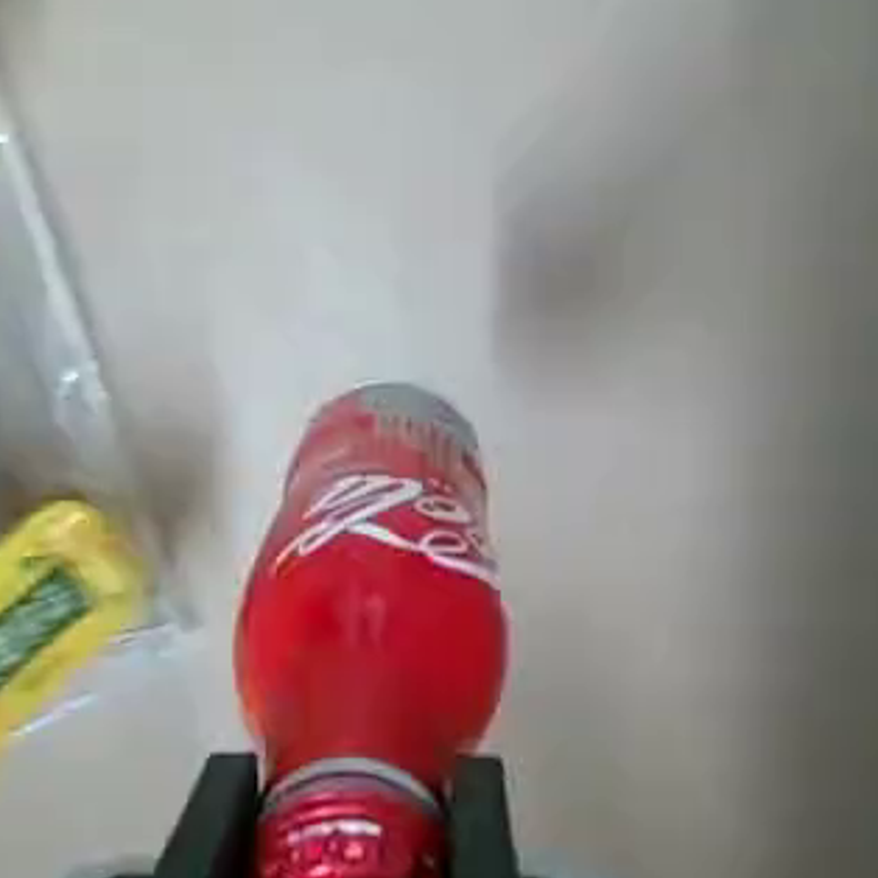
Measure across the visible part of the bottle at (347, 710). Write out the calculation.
Physical size ≈ 4.3 cm
Edges: (241, 710), (496, 710)
Size in pixels = 496 - 241 = 255 px
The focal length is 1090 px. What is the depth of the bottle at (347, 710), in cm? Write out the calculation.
Depth = focal length * physical size / size in pixels = 1090 * 4.3 / 255 = 18.4 cm
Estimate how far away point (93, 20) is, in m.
0.418
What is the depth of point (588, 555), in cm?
44.8
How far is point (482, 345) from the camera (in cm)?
43.1
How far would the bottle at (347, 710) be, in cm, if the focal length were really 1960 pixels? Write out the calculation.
Depth = focal length * physical size / size in pixels = 1960 * 4.3 / 255 = 33.1 cm
